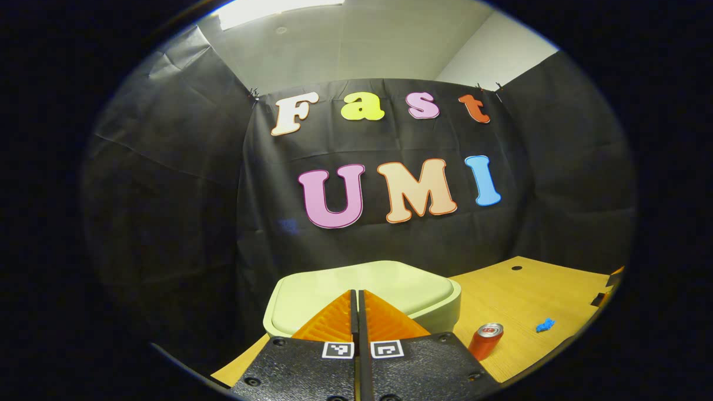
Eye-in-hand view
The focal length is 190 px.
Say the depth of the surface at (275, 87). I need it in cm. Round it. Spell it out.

one hundred sixty-eight centimetres

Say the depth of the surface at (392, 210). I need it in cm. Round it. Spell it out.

seventy-three centimetres

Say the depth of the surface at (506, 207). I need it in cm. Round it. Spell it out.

sixty-nine centimetres

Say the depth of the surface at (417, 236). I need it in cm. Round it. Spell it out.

seventy-two centimetres

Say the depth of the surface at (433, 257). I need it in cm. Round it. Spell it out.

seventy centimetres

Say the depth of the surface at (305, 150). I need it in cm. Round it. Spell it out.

seventy-nine centimetres

